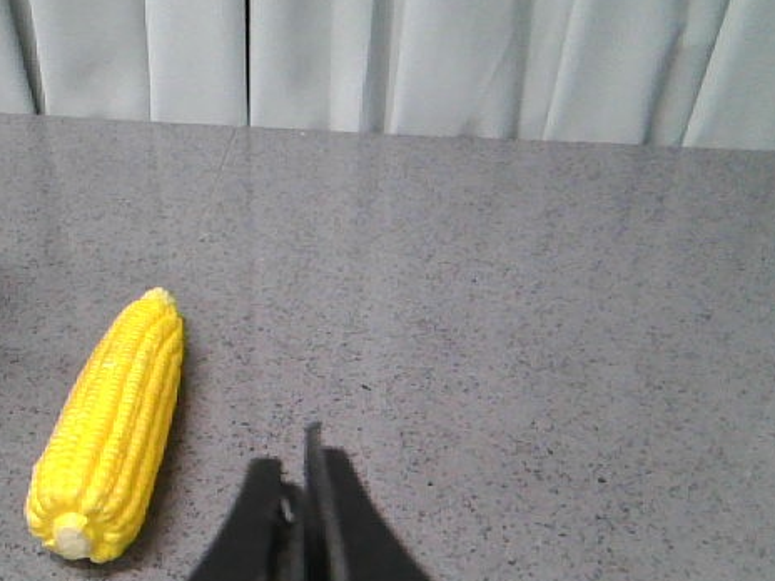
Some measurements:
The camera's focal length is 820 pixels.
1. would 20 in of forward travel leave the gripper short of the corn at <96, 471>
No.
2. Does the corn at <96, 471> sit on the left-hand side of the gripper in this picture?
Yes.
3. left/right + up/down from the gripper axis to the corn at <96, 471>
Left 3.2 in, down 4.5 in.
